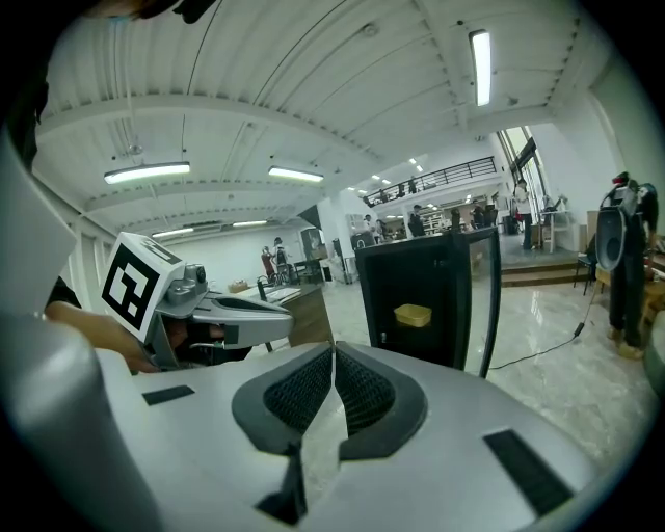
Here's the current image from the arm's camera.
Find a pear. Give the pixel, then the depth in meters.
The camera can't see the pear from here.

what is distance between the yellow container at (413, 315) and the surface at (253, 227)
5.83m.

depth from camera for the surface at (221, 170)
2.19m.

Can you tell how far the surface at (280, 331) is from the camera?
0.15m.

